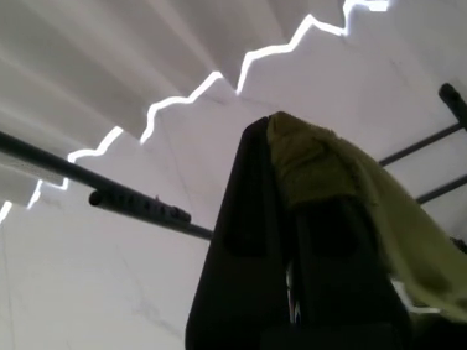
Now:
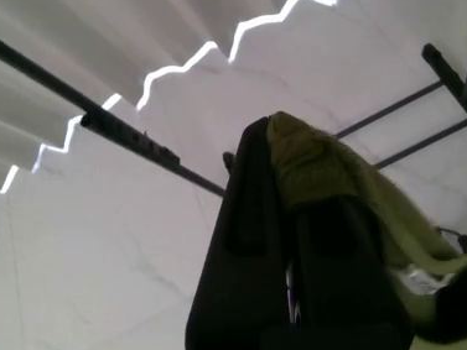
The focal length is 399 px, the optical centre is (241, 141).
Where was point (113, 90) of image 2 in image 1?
[114, 124]
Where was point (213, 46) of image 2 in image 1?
[219, 76]
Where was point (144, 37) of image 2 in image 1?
[147, 69]
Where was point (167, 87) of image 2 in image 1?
[171, 117]
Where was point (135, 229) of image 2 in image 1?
[137, 269]
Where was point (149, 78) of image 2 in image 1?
[152, 109]
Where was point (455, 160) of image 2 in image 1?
out of view
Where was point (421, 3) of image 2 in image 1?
[438, 38]
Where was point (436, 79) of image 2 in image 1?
[454, 122]
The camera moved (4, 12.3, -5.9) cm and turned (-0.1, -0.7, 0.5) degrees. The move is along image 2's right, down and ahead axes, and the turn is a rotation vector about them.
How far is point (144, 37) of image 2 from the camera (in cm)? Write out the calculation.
In image 1: (147, 69)
Lens distortion: small
Without the rotation = (147, 69) rotated by (0.1, 0.7, -0.5) degrees = (151, 69)
Shift in y = 69 - 37 = 32 px
Pixels from centre = 69 - 141 = -72 px
Depth = (focal length * move down - pixels from centre * move ahead) / shift = (399 * 12.3 - (-72) * (-5.9)) / 32 = (4907.7 - 424.8) / 32 = 4482.9 / 32 = 140.1 cm
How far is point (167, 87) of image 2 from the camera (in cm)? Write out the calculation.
In image 1: (171, 117)
Lens distortion: small
Without the rotation = (171, 117) rotated by (0.1, 0.7, -0.5) degrees = (176, 117)
Shift in y = 117 - 87 = 30 px
Pixels from centre = 117 - 141 = -24 px
Depth = (focal length * move down - pixels from centre * move ahead) / shift = (399 * 12.3 - (-24) * (-5.9)) / 30 = (4907.7 - 141.6) / 30 = 4766.1 / 30 = 158.9 cm
